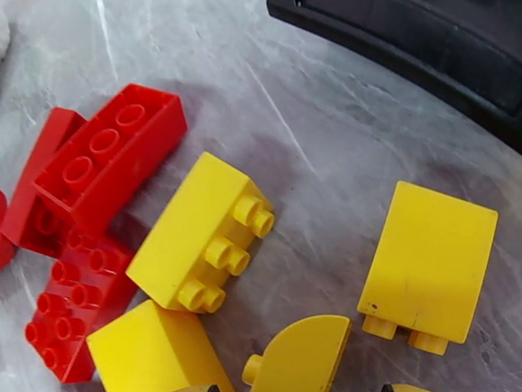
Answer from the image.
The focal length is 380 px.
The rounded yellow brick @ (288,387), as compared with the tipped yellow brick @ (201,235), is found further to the right in the image.
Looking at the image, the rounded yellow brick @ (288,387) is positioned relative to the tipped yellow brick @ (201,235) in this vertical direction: down.
